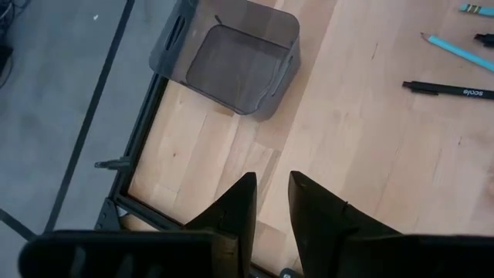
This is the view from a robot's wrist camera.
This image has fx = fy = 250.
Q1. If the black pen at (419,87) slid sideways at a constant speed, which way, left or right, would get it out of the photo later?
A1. Left.

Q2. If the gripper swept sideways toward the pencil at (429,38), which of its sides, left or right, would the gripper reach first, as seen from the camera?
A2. Left.

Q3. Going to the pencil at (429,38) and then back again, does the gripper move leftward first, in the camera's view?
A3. No.

